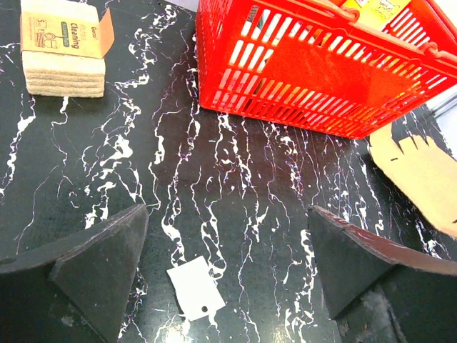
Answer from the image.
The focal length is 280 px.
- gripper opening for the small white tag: 2 inches.
